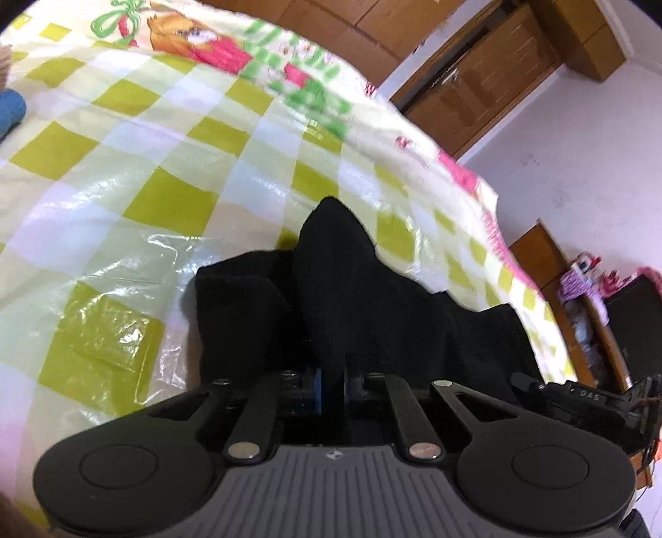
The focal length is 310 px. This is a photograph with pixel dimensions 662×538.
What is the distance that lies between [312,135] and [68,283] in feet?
1.054

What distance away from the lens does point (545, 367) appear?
1.595 ft

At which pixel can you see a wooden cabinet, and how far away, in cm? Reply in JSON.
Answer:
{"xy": [538, 256], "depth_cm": 126.2}

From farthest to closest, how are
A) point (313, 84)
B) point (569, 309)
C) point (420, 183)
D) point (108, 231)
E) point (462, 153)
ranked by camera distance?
point (462, 153) → point (569, 309) → point (313, 84) → point (420, 183) → point (108, 231)

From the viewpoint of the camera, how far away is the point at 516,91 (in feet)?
6.645

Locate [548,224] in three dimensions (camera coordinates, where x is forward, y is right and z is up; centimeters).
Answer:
(170.1, 145.6, 41.6)

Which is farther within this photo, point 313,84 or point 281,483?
point 313,84

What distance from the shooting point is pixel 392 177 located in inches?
16.53

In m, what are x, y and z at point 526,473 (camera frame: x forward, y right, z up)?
(0.046, 0.040, -0.039)

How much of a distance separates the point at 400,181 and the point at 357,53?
5.815 ft

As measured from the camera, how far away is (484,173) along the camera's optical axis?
241.2cm

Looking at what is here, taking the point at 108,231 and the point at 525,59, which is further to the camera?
the point at 525,59

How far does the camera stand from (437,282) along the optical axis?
0.349 metres

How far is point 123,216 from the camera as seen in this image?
0.151 metres

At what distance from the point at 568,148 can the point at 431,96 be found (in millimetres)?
1168

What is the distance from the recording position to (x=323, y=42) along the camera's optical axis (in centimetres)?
149.9

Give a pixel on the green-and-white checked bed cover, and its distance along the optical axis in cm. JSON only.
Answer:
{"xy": [124, 173], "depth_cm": 16.4}

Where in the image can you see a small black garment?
(372,297)

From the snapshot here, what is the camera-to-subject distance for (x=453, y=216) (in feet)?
1.630

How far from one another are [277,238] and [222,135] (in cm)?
12.5
